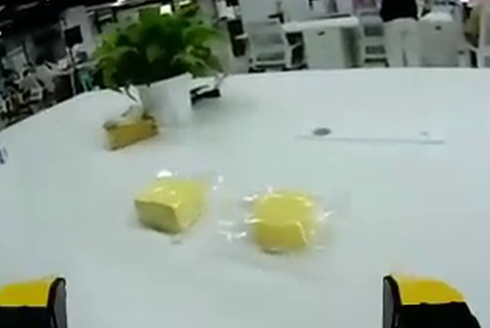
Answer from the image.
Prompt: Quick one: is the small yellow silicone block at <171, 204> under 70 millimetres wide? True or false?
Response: False

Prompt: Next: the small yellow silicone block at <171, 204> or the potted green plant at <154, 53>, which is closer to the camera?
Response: The small yellow silicone block

